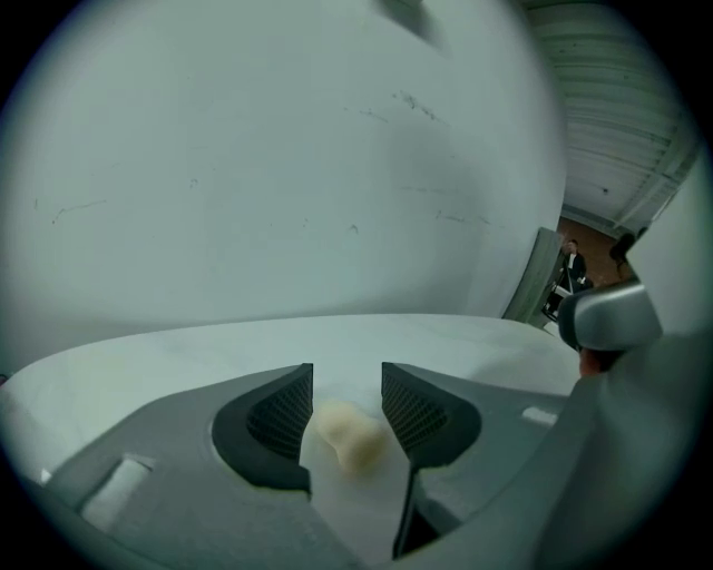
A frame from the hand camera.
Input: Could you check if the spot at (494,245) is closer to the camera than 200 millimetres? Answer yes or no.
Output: No.
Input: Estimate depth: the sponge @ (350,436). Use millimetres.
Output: 89 millimetres, roughly.
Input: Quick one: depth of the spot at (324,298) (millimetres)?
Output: I'd say 238 millimetres.
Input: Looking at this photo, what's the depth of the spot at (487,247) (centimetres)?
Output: 38.1 centimetres or so.
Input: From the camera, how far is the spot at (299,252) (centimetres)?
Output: 19.5 centimetres.
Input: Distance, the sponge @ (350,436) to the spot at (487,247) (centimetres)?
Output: I'd say 50.7 centimetres.
